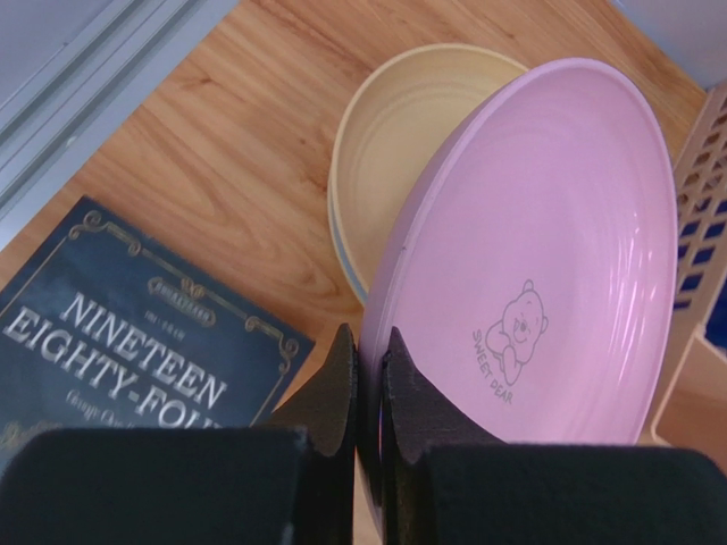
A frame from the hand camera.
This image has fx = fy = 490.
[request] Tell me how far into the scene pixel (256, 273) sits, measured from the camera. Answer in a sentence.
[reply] The camera is separated from pixel (256, 273) by 29 centimetres.
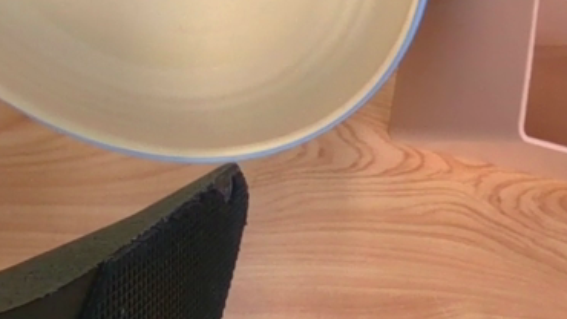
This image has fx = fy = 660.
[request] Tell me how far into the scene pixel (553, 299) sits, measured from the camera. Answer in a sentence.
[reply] The camera is separated from pixel (553, 299) by 37 centimetres.
